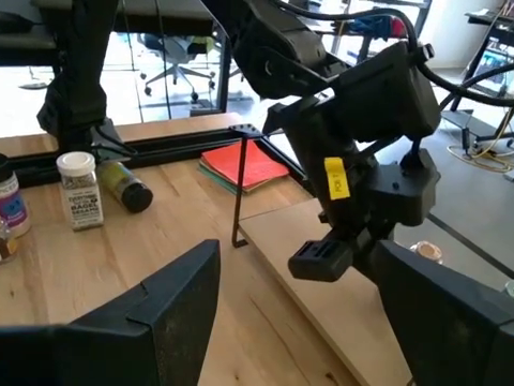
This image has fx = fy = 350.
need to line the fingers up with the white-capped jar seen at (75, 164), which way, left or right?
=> left
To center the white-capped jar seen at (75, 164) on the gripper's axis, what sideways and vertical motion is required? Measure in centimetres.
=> 26.0 centimetres left, 6.6 centimetres down
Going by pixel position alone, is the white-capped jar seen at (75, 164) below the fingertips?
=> no
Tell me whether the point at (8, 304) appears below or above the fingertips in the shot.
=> below
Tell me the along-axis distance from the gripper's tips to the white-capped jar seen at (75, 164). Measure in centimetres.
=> about 33.6 centimetres
